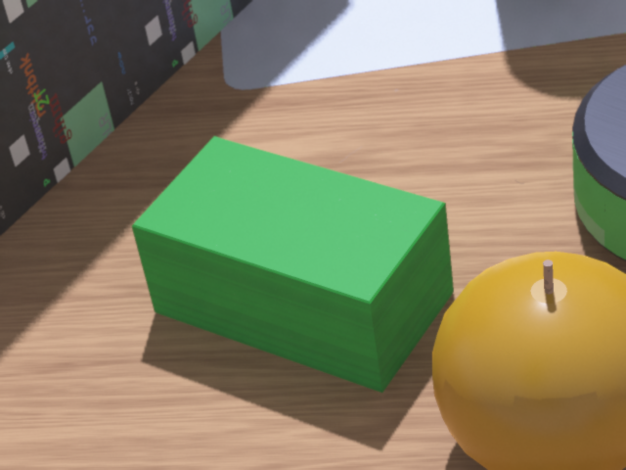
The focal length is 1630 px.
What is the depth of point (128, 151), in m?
0.602
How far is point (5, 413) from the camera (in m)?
0.512
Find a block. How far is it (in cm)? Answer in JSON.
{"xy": [297, 260], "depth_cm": 48.9}
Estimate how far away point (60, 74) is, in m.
0.575
